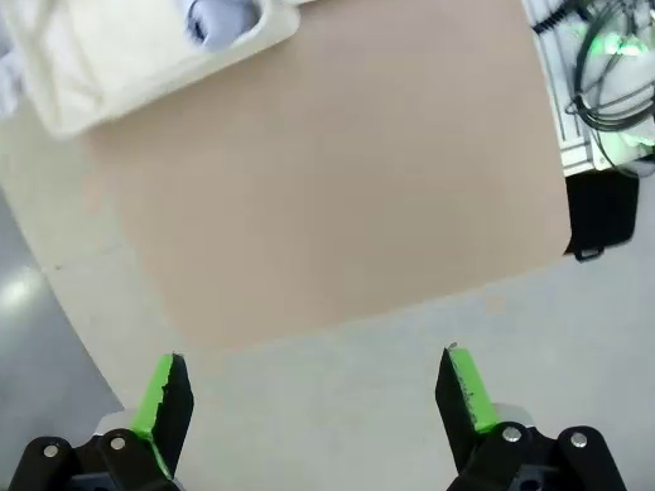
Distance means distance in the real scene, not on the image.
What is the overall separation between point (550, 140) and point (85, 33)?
1.994ft

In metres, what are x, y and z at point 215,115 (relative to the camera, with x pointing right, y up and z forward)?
(-0.136, 0.159, 0.531)

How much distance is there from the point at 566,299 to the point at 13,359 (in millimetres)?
2561

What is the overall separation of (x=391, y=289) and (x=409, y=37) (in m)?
0.327

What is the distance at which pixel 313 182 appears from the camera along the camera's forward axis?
22.08 inches

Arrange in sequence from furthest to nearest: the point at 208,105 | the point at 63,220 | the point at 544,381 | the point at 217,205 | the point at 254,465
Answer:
1. the point at 254,465
2. the point at 544,381
3. the point at 63,220
4. the point at 217,205
5. the point at 208,105

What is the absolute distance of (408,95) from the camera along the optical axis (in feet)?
1.686

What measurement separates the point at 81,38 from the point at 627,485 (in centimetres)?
315.1

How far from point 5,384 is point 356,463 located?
1.906 meters

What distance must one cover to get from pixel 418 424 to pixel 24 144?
1.972 meters

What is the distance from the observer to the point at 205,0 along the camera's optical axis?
30.5cm

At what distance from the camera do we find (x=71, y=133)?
16.75 inches

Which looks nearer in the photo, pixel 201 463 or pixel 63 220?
pixel 63 220

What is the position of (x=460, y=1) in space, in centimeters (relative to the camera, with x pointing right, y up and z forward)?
(15.7, 28.1, 46.5)

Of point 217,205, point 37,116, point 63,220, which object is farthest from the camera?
point 63,220

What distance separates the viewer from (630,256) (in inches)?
59.48

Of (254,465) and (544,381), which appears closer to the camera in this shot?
(544,381)

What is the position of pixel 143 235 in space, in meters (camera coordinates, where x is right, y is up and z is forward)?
(-0.256, 0.014, 0.601)

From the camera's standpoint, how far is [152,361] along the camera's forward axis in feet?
5.887

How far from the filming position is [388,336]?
5.516ft

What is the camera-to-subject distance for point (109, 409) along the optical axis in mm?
1958

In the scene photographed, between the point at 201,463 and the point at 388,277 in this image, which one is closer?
the point at 388,277

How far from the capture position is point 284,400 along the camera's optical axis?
1.834m
